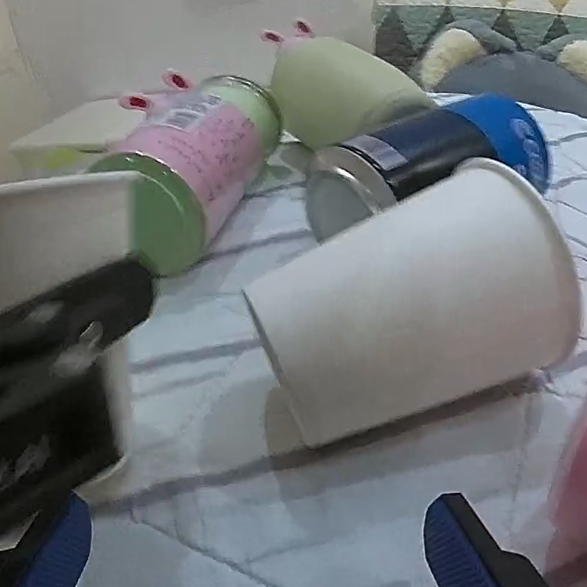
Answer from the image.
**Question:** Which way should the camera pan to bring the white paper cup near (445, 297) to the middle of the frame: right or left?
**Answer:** right

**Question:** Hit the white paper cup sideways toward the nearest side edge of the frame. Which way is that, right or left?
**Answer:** right

